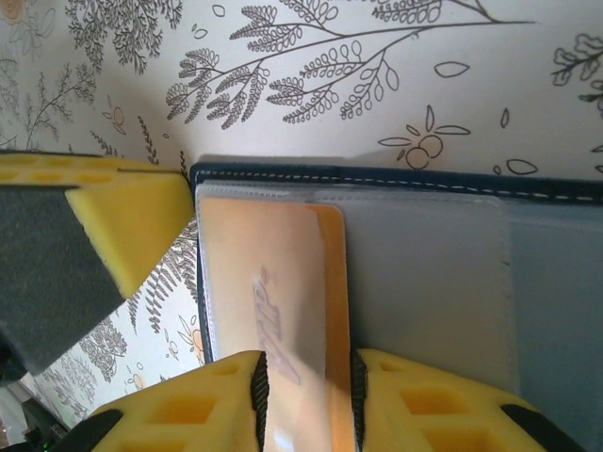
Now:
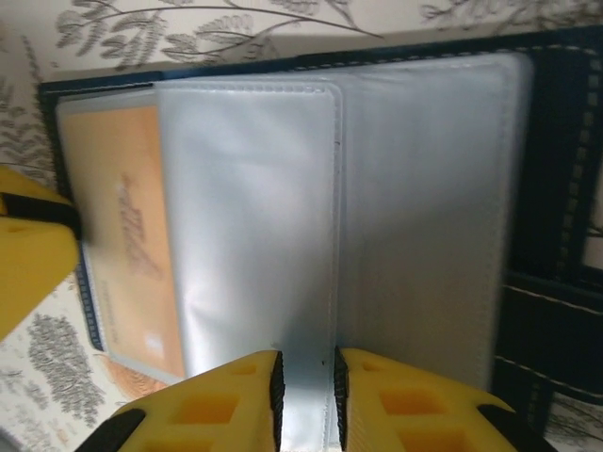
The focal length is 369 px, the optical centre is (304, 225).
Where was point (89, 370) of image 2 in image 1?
hidden
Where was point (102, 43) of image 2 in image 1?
[207, 106]
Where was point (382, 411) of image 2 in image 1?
on the gripper
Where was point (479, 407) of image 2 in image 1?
on the gripper
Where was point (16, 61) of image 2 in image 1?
[133, 140]
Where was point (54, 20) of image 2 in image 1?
[163, 95]
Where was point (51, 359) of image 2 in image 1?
hidden
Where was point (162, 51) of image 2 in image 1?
[267, 99]
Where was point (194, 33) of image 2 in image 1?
[299, 74]
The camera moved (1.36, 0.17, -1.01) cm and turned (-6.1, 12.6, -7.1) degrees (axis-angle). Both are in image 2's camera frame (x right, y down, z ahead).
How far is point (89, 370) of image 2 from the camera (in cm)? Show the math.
In image 1: hidden, so can't triangulate
Estimated depth ≈ 17.2 cm
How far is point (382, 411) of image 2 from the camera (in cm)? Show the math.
In image 1: it moves with the camera, so can't triangulate
Estimated depth ≈ 6.1 cm
